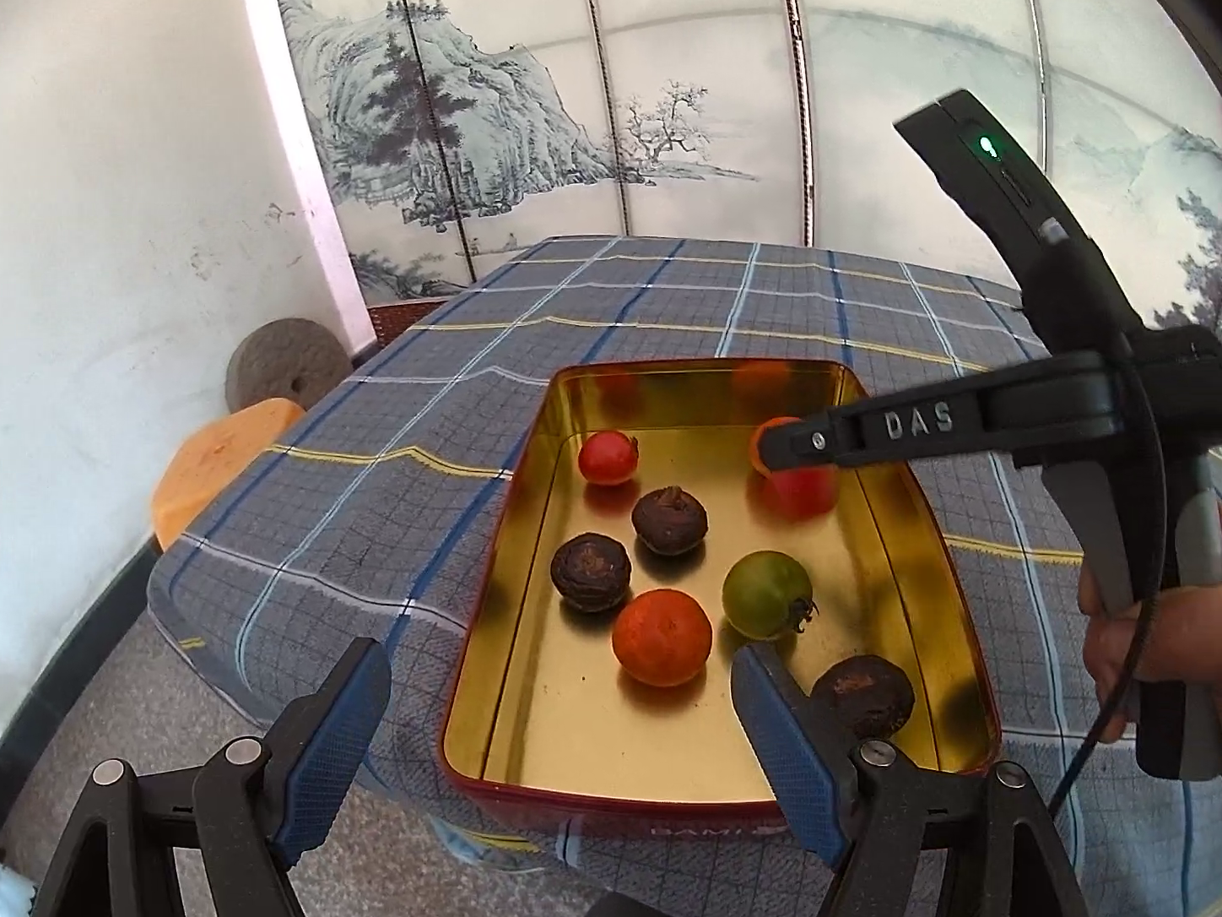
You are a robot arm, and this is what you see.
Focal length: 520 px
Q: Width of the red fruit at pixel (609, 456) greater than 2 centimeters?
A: yes
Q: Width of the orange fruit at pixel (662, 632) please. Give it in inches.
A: Around 1.4 inches, I'd say.
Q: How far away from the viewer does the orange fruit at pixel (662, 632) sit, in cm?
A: 18.0 centimeters, roughly.
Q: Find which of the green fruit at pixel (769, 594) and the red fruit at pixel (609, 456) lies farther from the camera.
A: The red fruit sits farther back.
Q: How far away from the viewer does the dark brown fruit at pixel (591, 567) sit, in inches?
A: Close to 8.6 inches.
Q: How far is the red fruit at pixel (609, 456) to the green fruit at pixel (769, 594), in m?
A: Best guess: 0.119 meters.
